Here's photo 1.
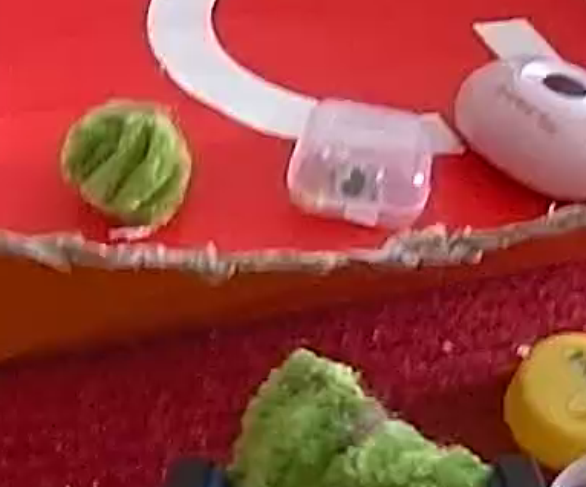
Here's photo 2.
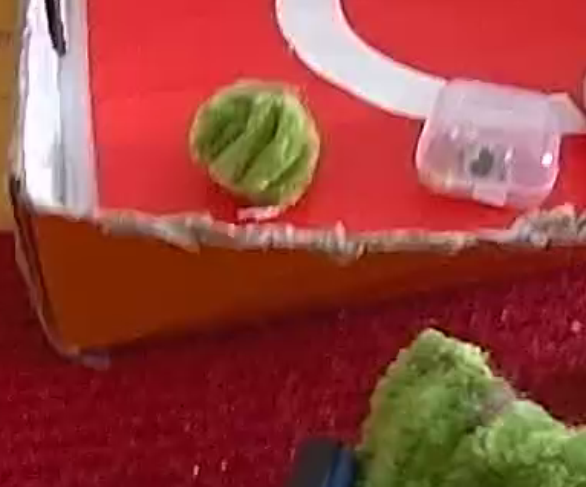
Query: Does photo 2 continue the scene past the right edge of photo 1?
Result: No
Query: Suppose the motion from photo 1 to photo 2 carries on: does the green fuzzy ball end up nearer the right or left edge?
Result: Right
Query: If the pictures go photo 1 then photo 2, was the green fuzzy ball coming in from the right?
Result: No
